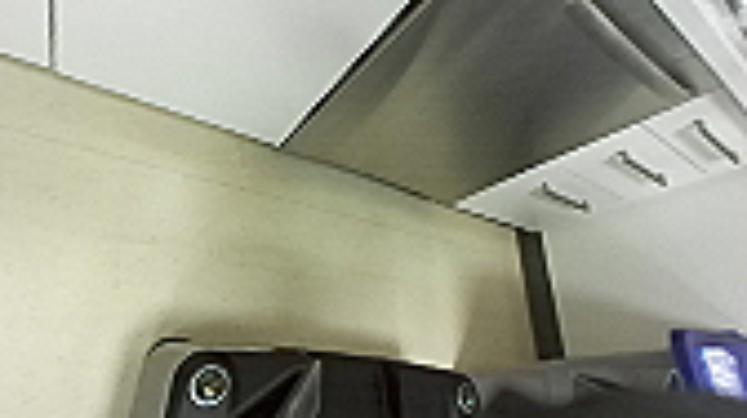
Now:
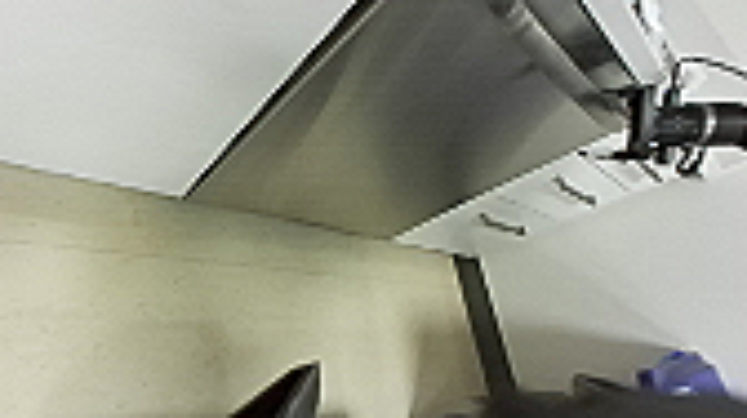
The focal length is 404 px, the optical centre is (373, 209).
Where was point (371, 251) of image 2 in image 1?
[435, 213]
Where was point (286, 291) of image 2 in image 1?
[356, 236]
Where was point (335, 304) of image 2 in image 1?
[398, 254]
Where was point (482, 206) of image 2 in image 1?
[544, 176]
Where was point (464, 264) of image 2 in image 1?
[526, 238]
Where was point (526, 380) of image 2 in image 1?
[576, 354]
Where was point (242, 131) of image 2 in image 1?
[328, 93]
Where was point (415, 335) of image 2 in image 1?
[469, 294]
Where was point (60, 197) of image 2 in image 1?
[190, 138]
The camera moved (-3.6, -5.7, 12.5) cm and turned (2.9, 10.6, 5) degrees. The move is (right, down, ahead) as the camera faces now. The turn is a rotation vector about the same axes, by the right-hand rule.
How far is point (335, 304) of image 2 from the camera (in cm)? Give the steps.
Match in image 1: (398, 254)
Lens distortion: small
Corrected for the turn = (398, 254) rotated by (-2.9, -10.6, -5) degrees = (328, 276)
Disparity in y = 276 − 304 = -28 px
Pixels from centre = 276 − 209 = 67 px
Depth = (focal length × move down − pixels from centre × move ahead) ÷ disparity = (404 × (-5.7) − 67 × 12.5) ÷ (-28) = (-2302.8 − 837.5) ÷ (-28) = -3140.3 ÷ (-28) = 112.2 cm
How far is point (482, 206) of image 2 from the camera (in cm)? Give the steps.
Match in image 1: (544, 176)
Lens distortion: small
Corrected for the turn = (544, 176) rotated by (-2.9, -10.6, -5) degrees = (459, 187)
Disparity in x = 459 − 482 = -23 px
Pixels from centre = 459 − 373 = 86 px
Depth = (focal length × move right − pixels from centre × move ahead) ÷ disparity = (404 × (-3.6) − 86 × 12.5) ÷ (-23) = (-1454.4 − 1075) ÷ (-23) = -2529.4 ÷ (-23) = 110.0 cm
